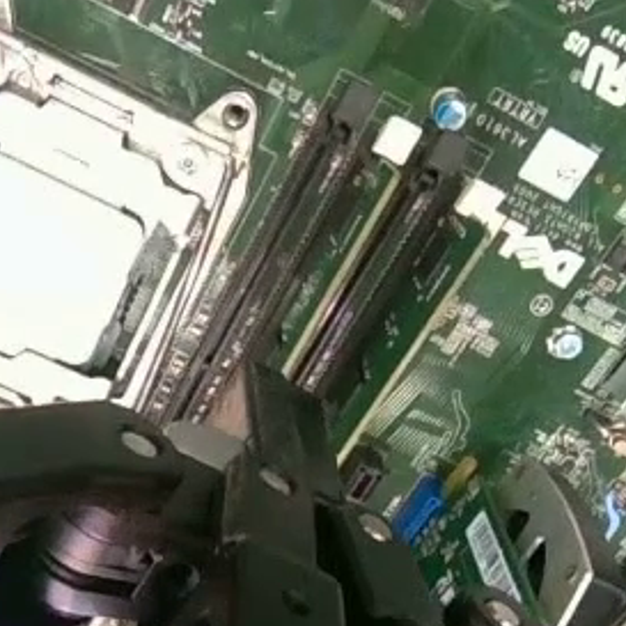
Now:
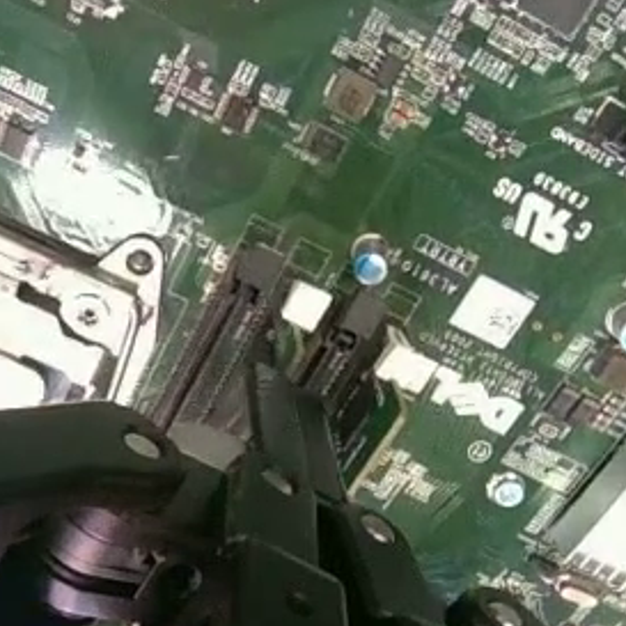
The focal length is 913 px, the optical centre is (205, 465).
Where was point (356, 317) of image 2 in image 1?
[441, 154]
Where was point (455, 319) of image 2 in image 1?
[523, 173]
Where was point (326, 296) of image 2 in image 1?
[417, 131]
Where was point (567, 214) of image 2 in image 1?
out of view
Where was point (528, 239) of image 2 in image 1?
[594, 92]
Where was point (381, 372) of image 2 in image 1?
[462, 209]
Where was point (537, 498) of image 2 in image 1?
[594, 352]
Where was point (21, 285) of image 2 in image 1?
[126, 136]
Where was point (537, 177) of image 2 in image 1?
[604, 30]
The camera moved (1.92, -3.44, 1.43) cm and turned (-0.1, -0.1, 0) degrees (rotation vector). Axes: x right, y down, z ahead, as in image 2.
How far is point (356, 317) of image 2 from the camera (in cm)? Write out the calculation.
Match in image 1: (441, 154)
Lens distortion: small
Without the rotation = (441, 154) rotated by (0.1, 0.1, 0) degrees = (443, 152)
Disparity in y = 152 − 317 = -165 px
Pixels from centre = 152 − 465 = -313 px
Depth = (focal length × move down − pixels from centre × move ahead) ÷ disparity = (913 × (-3.44) − (-313) × 1.43) ÷ (-165) = (-3140.72 − (-447.59)) ÷ (-165) = -2693.13 ÷ (-165) = 16.3 cm
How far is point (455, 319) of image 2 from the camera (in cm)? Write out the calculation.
Match in image 1: (523, 173)
Lens distortion: small
Without the rotation = (523, 173) rotated by (0.1, 0.1, 0) degrees = (525, 171)
Disparity in y = 171 − 319 = -148 px
Pixels from centre = 171 − 465 = -294 px
Depth = (focal length × move down − pixels from centre × move ahead) ÷ disparity = (913 × (-3.44) − (-294) × 1.43) ÷ (-148) = (-3140.72 − (-420.42)) ÷ (-148) = -2720.3 ÷ (-148) = 18.4 cm
